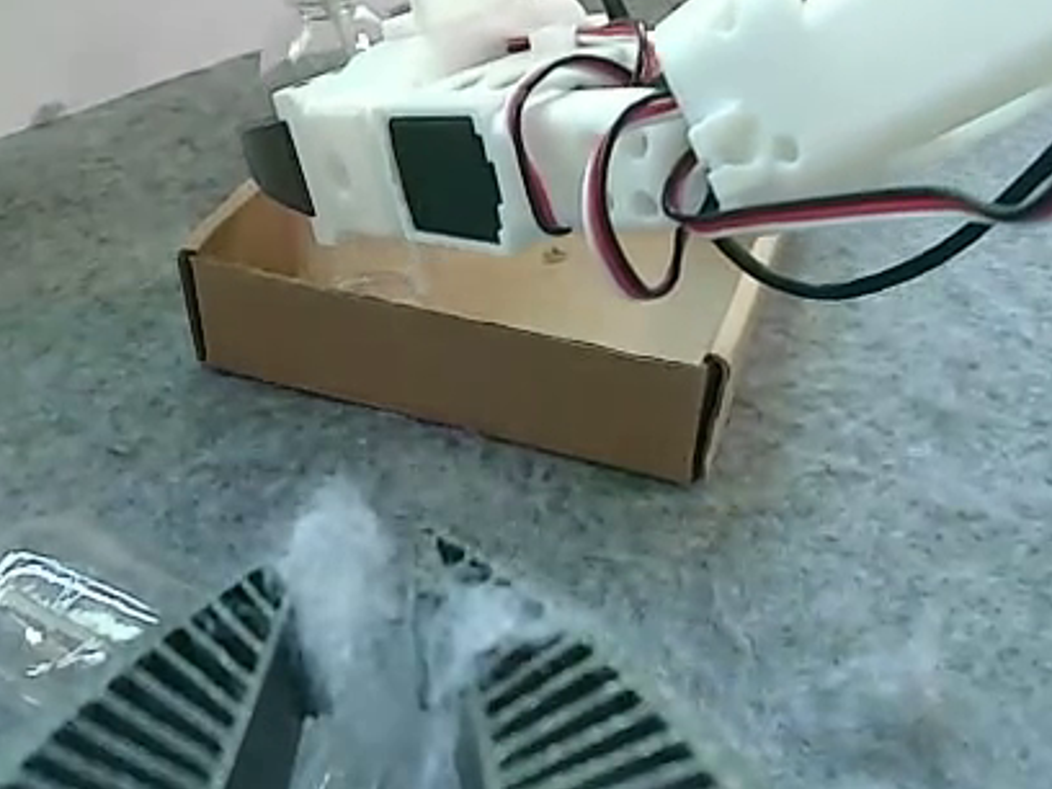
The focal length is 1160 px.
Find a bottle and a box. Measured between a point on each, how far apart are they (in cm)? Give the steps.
Bottle: at (47, 599), depth ≈ 27.9 cm
Box: at (524, 349), depth ≈ 29.4 cm
Difference in the image plane ≈ 13.1 cm
Depth difference = 29.4 - 27.9 = 1.5 cm
Straight-line distance = √(difference in the image plane² + depth difference²) = √(13.1² + 1.5²) = 13.2 cm
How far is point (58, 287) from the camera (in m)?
0.388
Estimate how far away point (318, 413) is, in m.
0.329
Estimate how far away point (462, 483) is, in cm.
30.4
